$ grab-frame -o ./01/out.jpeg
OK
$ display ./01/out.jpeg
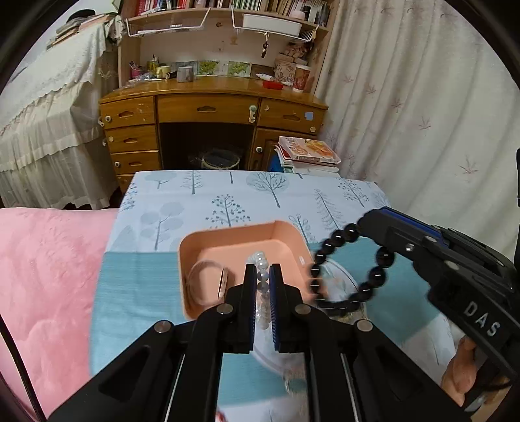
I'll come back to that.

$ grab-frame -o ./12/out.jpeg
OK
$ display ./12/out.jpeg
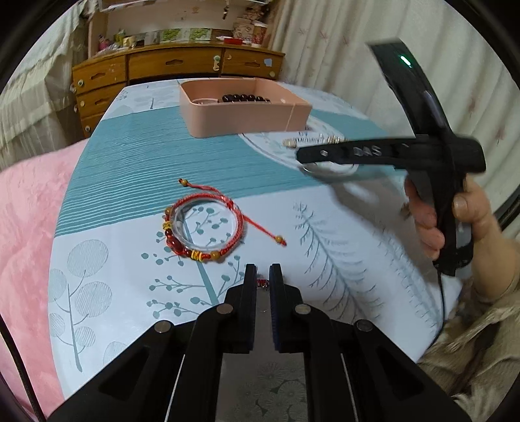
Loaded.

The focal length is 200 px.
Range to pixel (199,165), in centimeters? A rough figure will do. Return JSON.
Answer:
{"result_cm": 20}
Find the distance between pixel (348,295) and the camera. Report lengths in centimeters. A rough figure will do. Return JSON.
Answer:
{"result_cm": 14}
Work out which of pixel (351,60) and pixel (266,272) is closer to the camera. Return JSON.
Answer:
{"result": "pixel (266,272)"}
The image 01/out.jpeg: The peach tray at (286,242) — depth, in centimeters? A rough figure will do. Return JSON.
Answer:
{"result_cm": 32}
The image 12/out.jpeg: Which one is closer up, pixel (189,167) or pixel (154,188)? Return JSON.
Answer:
{"result": "pixel (154,188)"}
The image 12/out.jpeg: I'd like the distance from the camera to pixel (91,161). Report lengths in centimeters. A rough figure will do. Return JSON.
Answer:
{"result_cm": 17}
